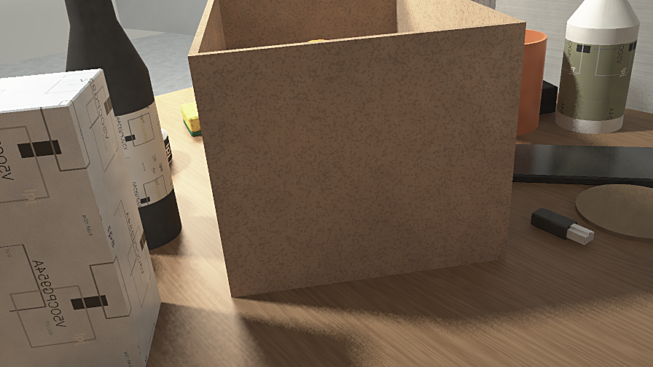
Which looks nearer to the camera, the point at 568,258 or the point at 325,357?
the point at 325,357

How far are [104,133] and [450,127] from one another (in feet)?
0.679

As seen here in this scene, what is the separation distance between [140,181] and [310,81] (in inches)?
6.90

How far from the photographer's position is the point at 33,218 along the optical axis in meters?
0.281

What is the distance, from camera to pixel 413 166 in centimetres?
36.6

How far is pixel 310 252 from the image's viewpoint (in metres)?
0.384

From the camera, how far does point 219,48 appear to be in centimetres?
49.9

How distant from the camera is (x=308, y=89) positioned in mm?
334

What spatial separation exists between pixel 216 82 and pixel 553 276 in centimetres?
26.1

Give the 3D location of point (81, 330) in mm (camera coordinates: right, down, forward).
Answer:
(-138, 83, 315)

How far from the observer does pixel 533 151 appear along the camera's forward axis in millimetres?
554

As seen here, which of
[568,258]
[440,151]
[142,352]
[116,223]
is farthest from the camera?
[568,258]

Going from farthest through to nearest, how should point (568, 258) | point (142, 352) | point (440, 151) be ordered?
point (568, 258) > point (440, 151) > point (142, 352)

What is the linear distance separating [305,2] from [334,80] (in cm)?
29.5

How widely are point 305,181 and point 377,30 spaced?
0.317 m

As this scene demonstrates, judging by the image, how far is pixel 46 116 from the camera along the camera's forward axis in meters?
0.260

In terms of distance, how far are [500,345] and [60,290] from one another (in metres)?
0.252

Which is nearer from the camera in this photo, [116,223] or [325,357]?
[116,223]

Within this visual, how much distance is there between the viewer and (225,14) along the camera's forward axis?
0.590 meters

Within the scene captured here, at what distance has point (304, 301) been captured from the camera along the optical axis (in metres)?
0.382

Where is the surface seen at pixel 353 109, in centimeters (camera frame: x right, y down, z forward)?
(1.6, -4.5, 34.3)

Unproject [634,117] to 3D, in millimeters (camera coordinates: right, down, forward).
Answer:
(350, -75, 636)
